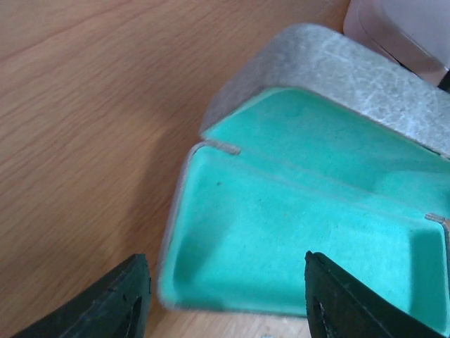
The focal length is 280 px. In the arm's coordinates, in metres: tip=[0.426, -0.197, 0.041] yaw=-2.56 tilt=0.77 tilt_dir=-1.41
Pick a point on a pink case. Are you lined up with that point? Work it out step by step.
Pink case: at (408, 31)
Going straight down, the gripper lands at: (205, 265)
Error right in the picture ≈ 0.117 m
Error up in the picture ≈ 0.132 m
Picture right, in the arm's axes = (cos(yaw), sin(yaw)) = (cos(-2.56), sin(-2.56)) = (-0.836, -0.549)
Picture up, in the arm's axes = (-sin(yaw), cos(yaw)) = (0.549, -0.836)
Move = error right × picture right + error up × picture up = 0.117 × (-0.836, -0.549) + 0.132 × (0.549, -0.836) = (-0.025, -0.175) m
New position = tip + move = (0.426, -0.197) + (-0.025, -0.175) = (0.401, -0.372) m
Distance to move = √((-0.025)² + (-0.175)²) = 0.177 m
Lined up (within 0.02 m)? 0.177 ≥ 0.02, so no
